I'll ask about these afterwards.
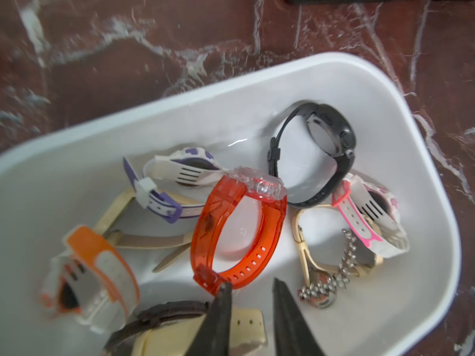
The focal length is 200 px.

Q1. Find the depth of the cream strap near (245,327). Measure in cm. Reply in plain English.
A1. Its depth is about 10.9 centimetres.

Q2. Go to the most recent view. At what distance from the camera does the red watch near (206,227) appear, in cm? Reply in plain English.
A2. Somewhere near 12.3 centimetres.

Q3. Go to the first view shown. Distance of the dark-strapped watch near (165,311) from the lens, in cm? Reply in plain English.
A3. Approximately 13.3 centimetres.

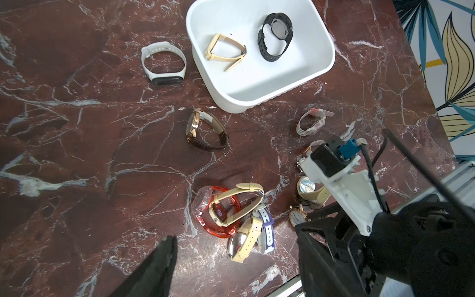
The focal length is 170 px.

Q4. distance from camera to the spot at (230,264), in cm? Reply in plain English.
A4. Depth: 25.3 centimetres.

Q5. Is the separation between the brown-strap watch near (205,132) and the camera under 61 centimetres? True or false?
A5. True.

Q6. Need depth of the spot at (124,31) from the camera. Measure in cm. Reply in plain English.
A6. Approximately 26.4 centimetres.

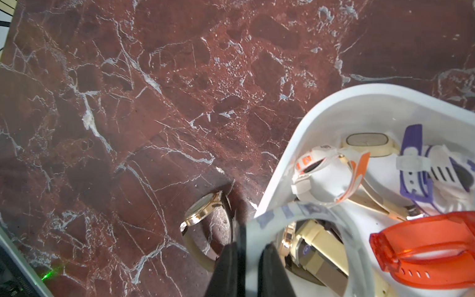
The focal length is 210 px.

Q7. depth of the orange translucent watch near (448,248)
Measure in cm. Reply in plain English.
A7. 12.3 centimetres or so.

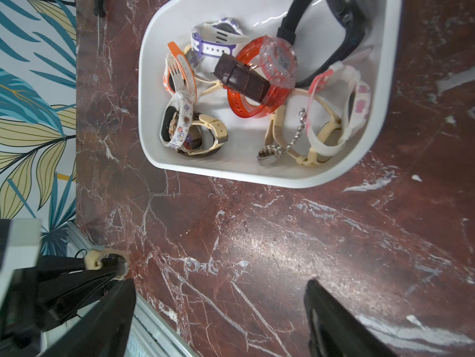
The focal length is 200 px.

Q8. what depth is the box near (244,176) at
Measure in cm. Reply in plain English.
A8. Approximately 16.3 centimetres.

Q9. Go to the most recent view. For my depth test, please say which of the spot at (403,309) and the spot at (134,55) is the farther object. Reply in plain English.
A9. The spot at (134,55).

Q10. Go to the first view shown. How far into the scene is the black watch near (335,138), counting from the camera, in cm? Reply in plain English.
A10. Somewhere near 14.3 centimetres.

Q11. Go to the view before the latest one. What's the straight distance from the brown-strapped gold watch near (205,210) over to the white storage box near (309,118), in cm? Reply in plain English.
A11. About 12.5 centimetres apart.

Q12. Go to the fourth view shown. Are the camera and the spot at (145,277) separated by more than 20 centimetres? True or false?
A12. True.

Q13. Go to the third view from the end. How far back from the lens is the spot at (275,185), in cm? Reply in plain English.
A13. Approximately 29.6 centimetres.

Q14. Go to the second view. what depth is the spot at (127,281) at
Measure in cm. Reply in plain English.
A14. Roughly 6.3 centimetres.

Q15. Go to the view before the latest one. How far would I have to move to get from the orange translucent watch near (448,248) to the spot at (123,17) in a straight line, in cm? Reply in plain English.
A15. Estimated: 37.0 centimetres.

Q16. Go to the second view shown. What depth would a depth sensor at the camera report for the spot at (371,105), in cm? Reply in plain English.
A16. Its depth is about 40.4 centimetres.

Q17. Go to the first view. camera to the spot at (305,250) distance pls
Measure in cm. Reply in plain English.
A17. About 15.3 centimetres.

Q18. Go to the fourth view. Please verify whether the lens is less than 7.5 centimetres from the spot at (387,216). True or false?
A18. False.

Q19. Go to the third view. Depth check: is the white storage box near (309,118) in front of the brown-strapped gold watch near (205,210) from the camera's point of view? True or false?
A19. True.

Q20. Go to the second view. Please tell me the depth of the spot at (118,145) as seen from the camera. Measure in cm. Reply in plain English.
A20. Roughly 23.6 centimetres from the viewpoint.

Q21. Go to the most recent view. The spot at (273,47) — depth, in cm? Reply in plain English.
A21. About 16.7 centimetres.

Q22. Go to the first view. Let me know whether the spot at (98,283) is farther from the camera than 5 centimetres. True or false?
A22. True.

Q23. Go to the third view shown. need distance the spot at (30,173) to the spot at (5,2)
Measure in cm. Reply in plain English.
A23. 29.7 centimetres

